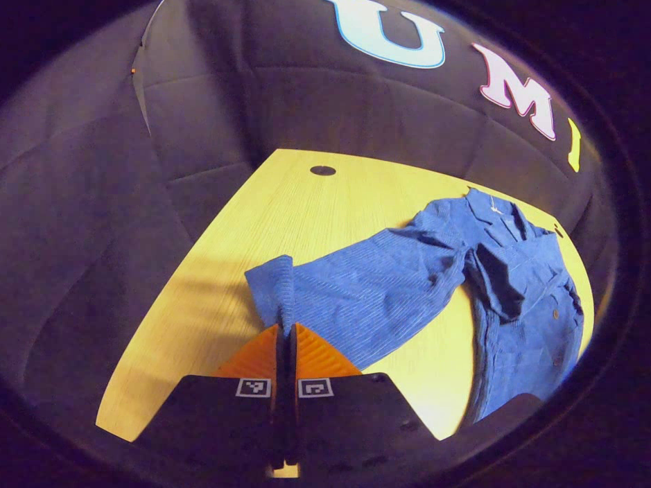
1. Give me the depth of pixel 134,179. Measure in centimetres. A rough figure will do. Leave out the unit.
40
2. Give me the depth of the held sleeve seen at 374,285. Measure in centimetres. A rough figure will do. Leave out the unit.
24
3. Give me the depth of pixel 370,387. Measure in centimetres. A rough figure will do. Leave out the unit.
7
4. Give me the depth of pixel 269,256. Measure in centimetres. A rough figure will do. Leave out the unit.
27
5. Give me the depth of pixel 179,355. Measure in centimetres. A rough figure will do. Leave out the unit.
15
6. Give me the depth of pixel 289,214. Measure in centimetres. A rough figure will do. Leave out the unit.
35
